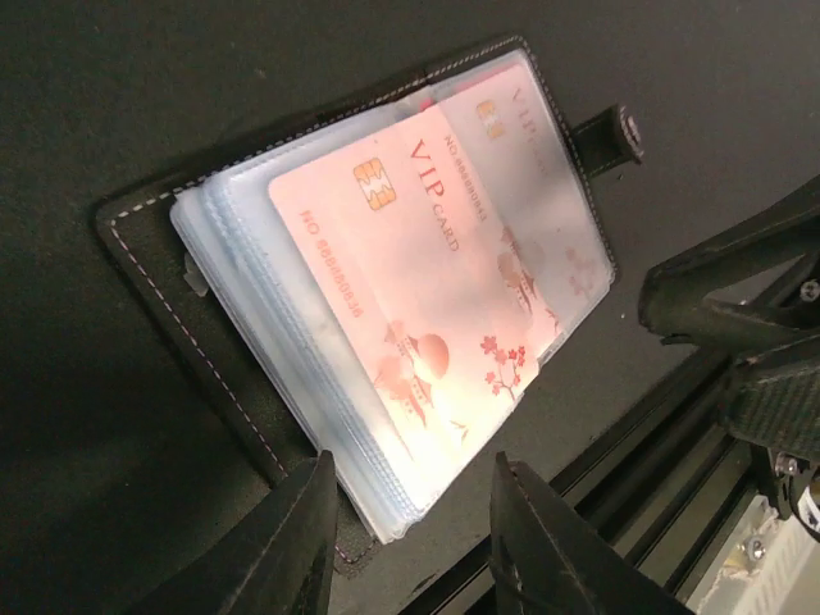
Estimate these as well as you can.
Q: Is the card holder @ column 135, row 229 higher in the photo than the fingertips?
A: yes
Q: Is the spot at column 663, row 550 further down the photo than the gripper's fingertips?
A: yes
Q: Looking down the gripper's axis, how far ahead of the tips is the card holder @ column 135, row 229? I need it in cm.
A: 2.5 cm
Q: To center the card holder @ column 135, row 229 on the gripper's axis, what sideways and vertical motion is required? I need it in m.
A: 0.057 m to the left / 0.043 m up
